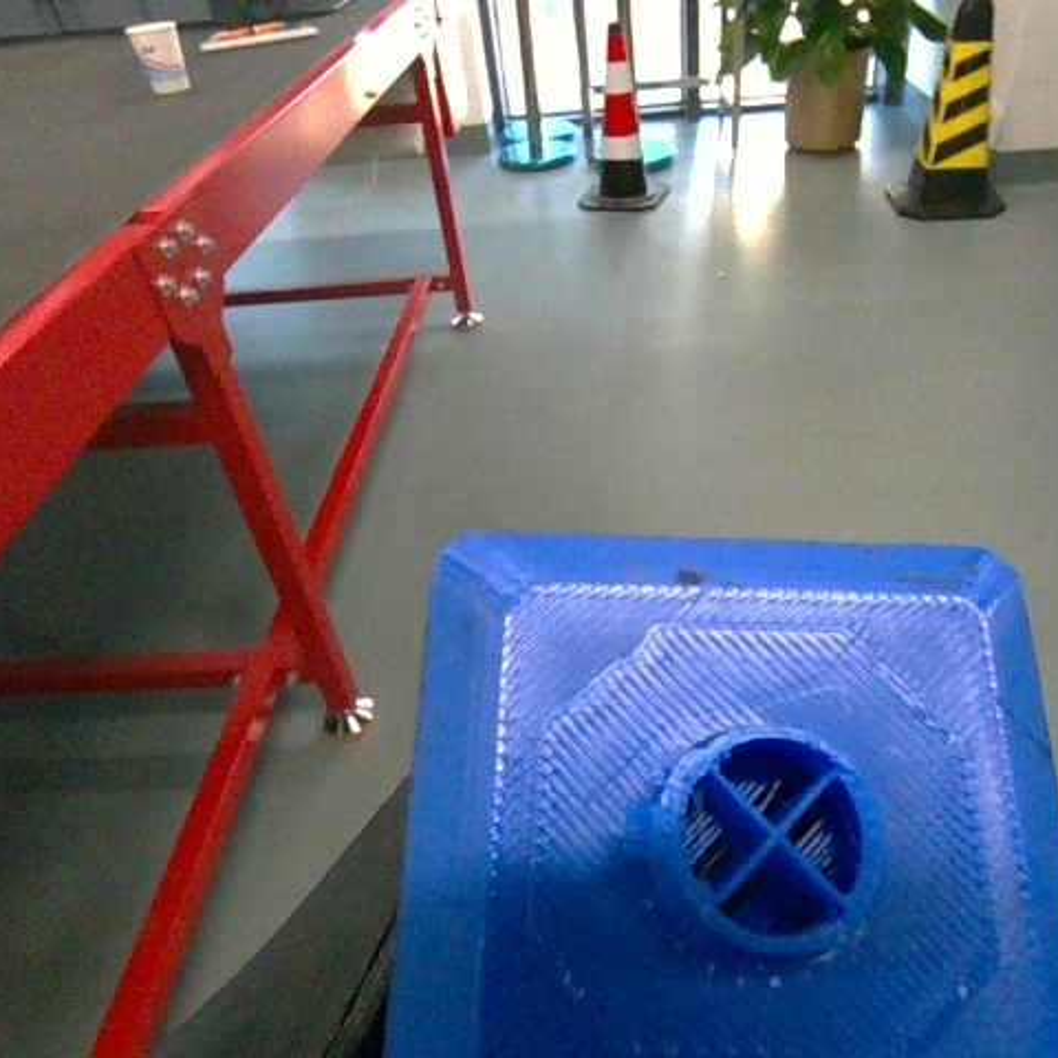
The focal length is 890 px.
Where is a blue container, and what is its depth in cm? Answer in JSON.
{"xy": [735, 810], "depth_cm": 6.3}
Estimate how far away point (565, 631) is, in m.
0.066
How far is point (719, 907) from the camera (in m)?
0.063
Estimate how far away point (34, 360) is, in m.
0.678
